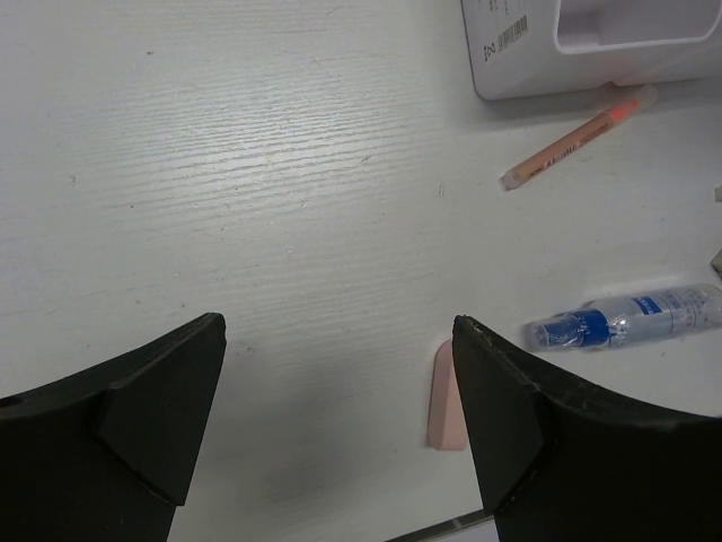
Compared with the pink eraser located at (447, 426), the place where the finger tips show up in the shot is higher.
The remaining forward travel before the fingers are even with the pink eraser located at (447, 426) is 1.1 centimeters.
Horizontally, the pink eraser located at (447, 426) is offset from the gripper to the right.
